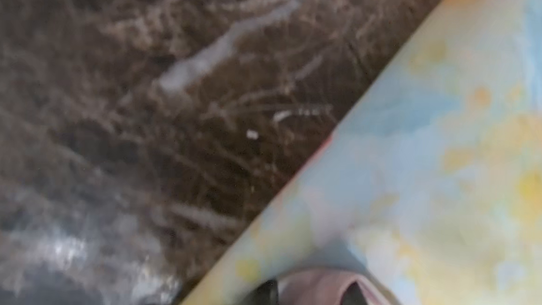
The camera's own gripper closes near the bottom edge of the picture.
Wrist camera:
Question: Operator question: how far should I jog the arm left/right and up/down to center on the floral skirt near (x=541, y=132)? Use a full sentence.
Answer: Aiming the tool tip at the floral skirt near (x=541, y=132) without moving forward requires 74 mm right and 40 mm up.

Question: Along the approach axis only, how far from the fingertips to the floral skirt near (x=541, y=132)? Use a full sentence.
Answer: Projected onto the approach axis, the distance from the fingertips to the floral skirt near (x=541, y=132) comes to 24 mm.

